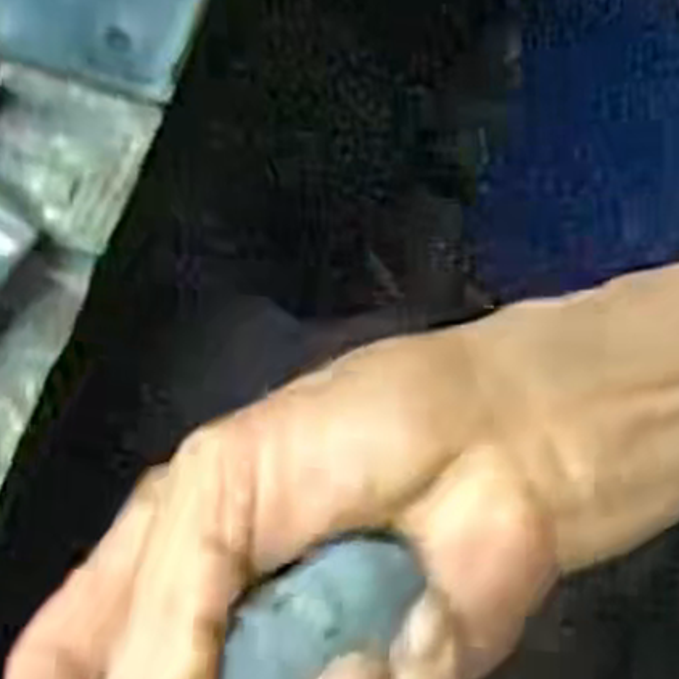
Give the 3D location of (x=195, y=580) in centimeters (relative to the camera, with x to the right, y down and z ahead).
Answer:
(-2.5, 4.2, 21.7)

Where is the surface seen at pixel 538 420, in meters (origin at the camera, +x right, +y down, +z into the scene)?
(0.037, 0.015, 0.241)

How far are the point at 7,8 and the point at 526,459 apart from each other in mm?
180

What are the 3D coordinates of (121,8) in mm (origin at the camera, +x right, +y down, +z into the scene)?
(-55, -82, 329)

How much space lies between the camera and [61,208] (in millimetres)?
304

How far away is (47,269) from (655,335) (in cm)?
13.4

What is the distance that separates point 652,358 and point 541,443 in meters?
0.033

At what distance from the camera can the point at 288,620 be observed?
8.68 inches

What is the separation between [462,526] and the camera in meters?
0.228

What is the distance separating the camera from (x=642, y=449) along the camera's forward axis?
25.0cm

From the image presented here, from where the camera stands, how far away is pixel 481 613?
231 millimetres

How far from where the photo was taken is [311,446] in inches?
8.80

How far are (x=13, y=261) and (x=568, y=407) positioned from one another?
12.5 centimetres

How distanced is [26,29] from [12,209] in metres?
0.060

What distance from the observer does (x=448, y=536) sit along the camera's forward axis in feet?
0.747

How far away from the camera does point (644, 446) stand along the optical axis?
25.0 cm

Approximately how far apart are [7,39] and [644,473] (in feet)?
0.615

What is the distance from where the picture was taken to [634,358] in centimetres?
25.6
